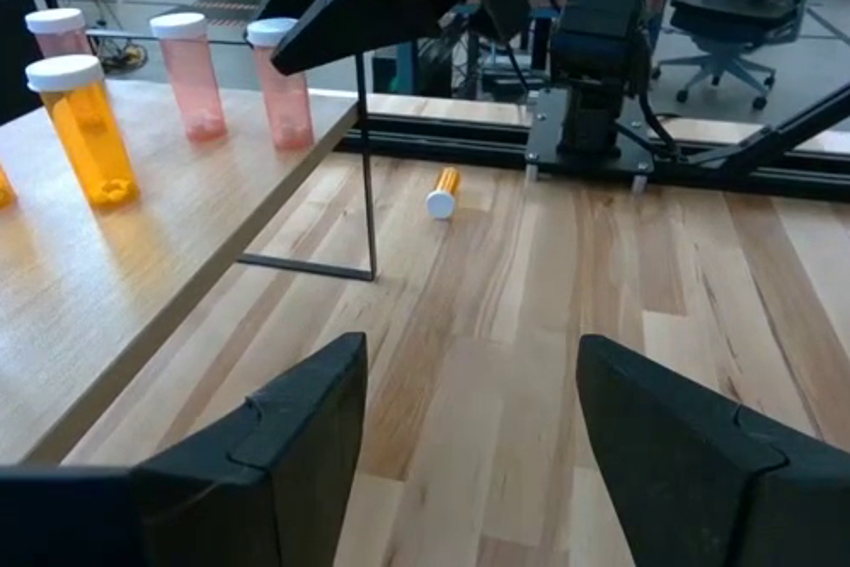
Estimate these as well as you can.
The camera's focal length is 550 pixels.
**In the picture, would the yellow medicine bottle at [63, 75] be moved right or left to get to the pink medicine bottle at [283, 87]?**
Right.

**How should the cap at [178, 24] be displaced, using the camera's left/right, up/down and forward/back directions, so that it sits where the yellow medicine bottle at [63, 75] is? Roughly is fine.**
2 centimeters to the left / 5 centimeters down / 6 centimeters back.

